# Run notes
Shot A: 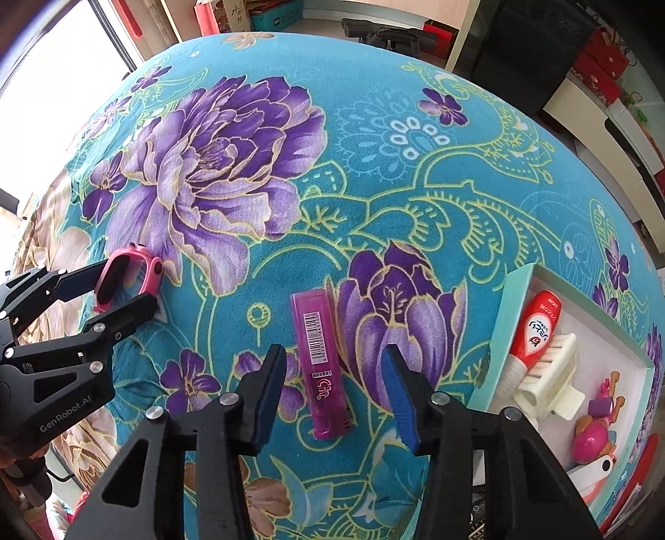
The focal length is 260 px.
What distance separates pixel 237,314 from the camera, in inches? 5.4 inches
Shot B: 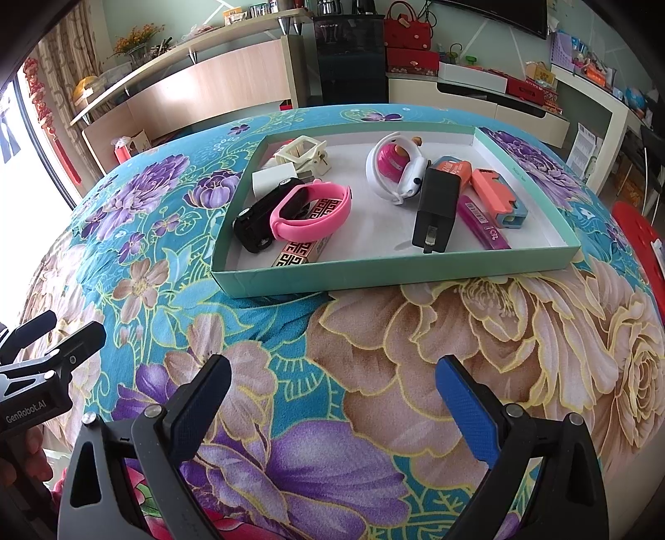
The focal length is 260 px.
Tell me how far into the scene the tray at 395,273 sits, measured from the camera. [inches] 6.1 inches
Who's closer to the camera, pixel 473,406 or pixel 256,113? pixel 473,406
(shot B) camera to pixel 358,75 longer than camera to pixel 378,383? yes
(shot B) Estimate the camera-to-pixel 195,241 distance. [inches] 8.6 inches
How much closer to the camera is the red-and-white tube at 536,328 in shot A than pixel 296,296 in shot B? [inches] 2.3 inches
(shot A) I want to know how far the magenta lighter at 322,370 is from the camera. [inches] 4.8 inches
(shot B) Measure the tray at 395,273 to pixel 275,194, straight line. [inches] 4.4 inches
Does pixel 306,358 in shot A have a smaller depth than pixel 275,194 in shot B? yes
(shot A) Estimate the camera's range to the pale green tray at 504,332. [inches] 4.6 inches
